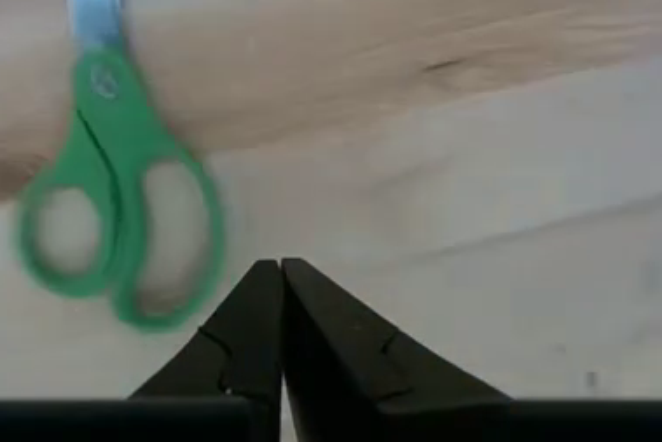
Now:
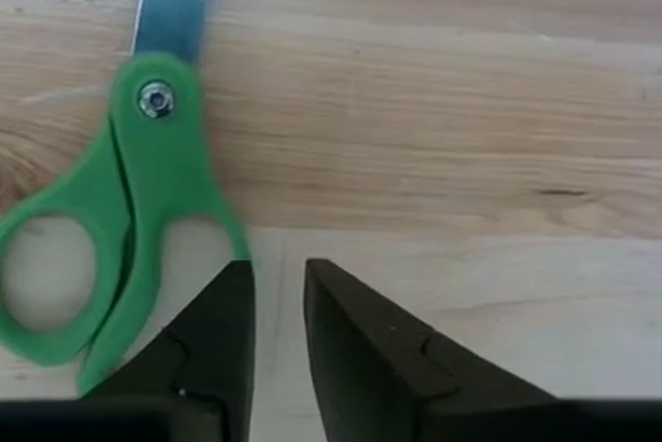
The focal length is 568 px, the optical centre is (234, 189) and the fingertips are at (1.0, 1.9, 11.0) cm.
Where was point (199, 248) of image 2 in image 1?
[170, 184]
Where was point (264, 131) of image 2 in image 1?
[193, 82]
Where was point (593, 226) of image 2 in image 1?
[481, 84]
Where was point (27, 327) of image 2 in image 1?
[64, 275]
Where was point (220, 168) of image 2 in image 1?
[169, 121]
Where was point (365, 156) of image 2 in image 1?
[276, 79]
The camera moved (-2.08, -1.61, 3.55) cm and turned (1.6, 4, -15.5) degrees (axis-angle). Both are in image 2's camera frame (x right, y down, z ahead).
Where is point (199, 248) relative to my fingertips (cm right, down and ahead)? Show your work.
Same point in image 1: (170, 184)
Lens distortion: small
Without the rotation = (170, 184) rotated by (-1.6, -4, 15.5) degrees = (132, 177)
Parallax in y = 177 - 248 = -71 px
Pixels from centre = 177 - 189 = -12 px
Depth = (focal length * move down - pixels from centre * move ahead) / parallax = (568 * (-1.61) - (-12) * 3.55) / (-71) = (-914.48 - (-42.6)) / (-71) = -871.88 / (-71) = 12.3 cm
Right of the camera = (x - centre x) * depth / focal length = (199 - 234) * 12.3 / 568 = -0.8 cm
Down from the camera = (y - centre y) * depth / focal length = (248 - 189) * 12.3 / 568 = 1.3 cm
From the fingertips = (right, down, depth) - fingertips = (-0.8, 1.3, 12.3) - (1.0, 1.9, 11.0) = (-1.8, -0.6, 1.3) cm
Between the fingers? maybe
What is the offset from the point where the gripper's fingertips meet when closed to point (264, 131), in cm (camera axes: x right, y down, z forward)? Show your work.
Same point in image 1: (193, 82)
Lens distortion: small
Without the rotation = (193, 82) rotated by (-1.6, -4, 15.5) degrees = (182, 85)
Parallax in x = 182 - 264 = -82 px
Pixels from centre = 182 - 234 = -52 px
Depth = (focal length * move right - pixels from centre * move ahead) / parallax = (568 * (-2.08) - (-52) * 3.55) / (-82) = (-1181.44 - (-184.6)) / (-82) = -996.84 / (-82) = 12.2 cm
Right of the camera = (x - centre x) * depth / focal length = (264 - 234) * 12.2 / 568 = 0.6 cm
Down from the camera = (y - centre y) * depth / focal length = (131 - 189) * 12.2 / 568 = -1.2 cm
From the fingertips = (right, down, depth) - fingertips = (0.6, -1.2, 12.2) - (1.0, 1.9, 11.0) = (-0.4, -3.1, 1.2) cm
Between the fingers? no
